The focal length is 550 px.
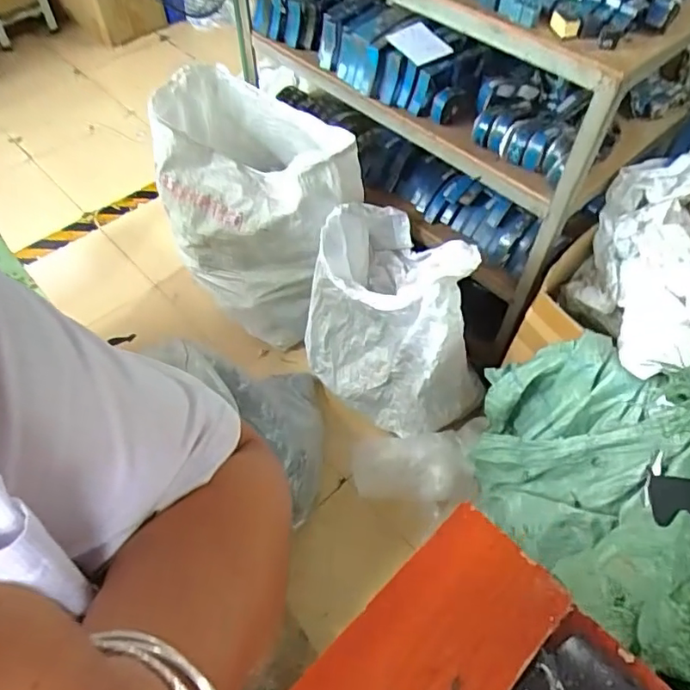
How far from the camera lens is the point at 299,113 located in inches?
55.91

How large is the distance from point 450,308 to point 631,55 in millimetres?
547

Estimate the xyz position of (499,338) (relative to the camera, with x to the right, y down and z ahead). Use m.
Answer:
(0.424, -0.018, 1.519)

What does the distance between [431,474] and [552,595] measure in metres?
0.99

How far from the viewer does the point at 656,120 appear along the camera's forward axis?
135.9cm

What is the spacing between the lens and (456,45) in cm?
120.2

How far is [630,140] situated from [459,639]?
124.6 centimetres

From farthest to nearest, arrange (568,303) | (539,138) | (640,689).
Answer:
(568,303)
(539,138)
(640,689)

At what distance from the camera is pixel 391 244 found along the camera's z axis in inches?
58.79

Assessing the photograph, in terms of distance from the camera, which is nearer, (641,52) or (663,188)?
(641,52)

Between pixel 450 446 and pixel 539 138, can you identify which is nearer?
pixel 539 138

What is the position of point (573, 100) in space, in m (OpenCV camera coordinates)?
(0.511, -0.547, 1.239)

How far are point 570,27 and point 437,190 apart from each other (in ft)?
1.90

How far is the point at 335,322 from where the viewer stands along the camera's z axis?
1557 mm

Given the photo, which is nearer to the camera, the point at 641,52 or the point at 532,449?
the point at 641,52

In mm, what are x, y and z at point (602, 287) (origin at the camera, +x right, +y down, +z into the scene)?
(625, -139, 1344)

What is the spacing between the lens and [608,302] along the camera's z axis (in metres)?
1.28

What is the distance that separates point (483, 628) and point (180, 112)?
55.24 inches

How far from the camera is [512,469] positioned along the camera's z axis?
123.6 cm

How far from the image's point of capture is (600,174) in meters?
1.26

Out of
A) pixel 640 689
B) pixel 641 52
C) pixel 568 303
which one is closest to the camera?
pixel 640 689

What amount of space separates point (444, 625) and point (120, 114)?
221.1cm

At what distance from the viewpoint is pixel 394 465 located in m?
1.47
